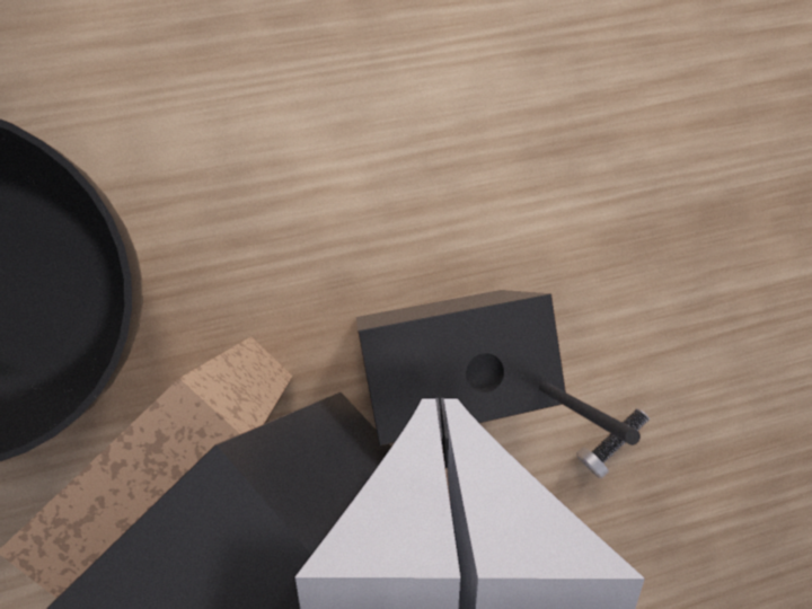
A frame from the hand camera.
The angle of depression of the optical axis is 82°.
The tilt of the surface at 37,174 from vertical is 43°.
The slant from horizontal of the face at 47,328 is 0°.
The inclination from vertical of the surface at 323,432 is 0°.
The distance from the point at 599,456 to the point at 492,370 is 114 millimetres.
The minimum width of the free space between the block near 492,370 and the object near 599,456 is 62 millimetres.
